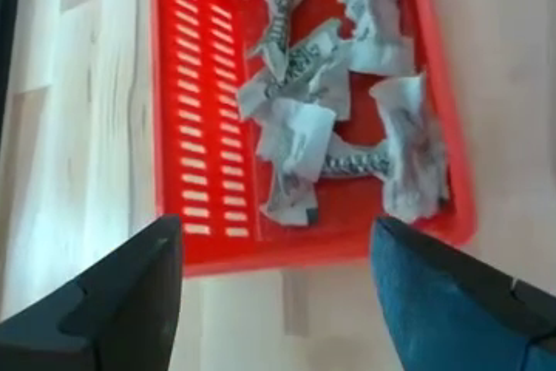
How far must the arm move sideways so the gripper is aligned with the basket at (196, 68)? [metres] 0.027 m to the left
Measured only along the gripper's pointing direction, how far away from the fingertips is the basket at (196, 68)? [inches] 5.2 in
